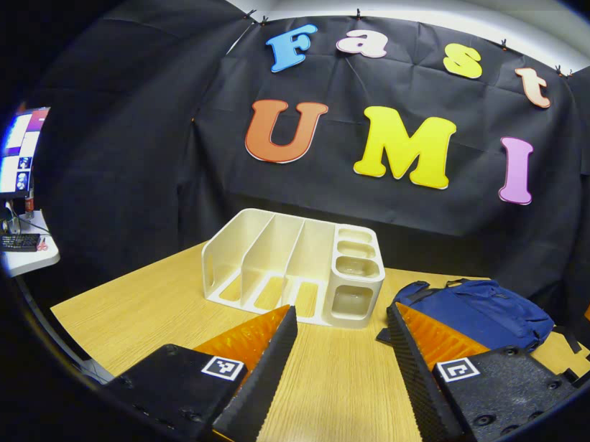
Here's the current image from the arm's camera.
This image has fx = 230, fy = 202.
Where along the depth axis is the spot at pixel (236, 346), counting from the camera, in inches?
I'd say 3.8 in.
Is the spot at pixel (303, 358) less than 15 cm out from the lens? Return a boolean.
false
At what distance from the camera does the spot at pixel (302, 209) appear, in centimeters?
It's roughly 77.4 cm from the lens.
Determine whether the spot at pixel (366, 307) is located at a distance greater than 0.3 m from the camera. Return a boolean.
true
